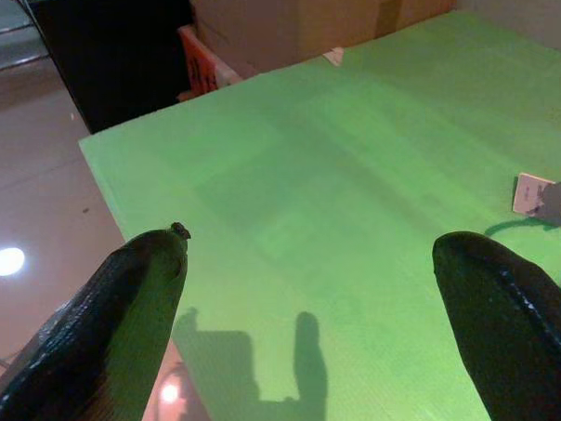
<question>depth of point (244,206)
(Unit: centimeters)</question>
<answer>35.2</answer>
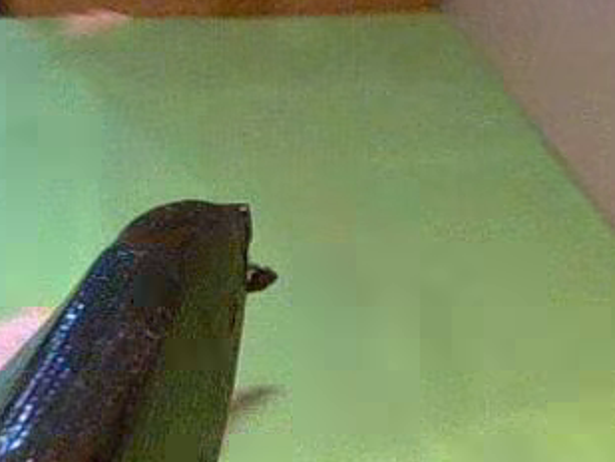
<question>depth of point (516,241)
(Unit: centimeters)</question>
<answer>44.8</answer>
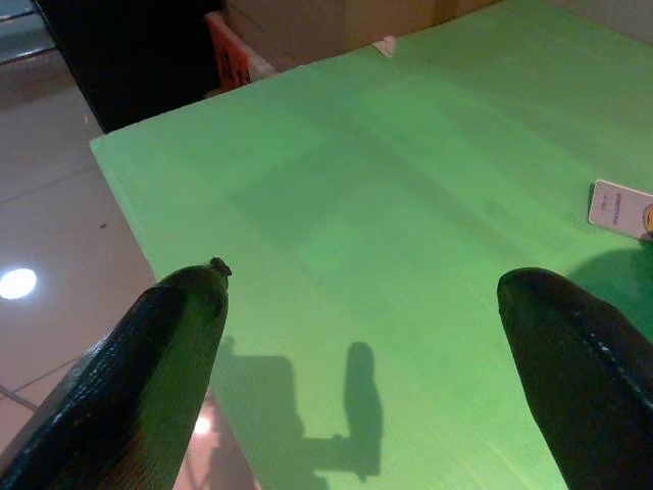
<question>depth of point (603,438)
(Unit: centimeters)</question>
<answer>6.4</answer>
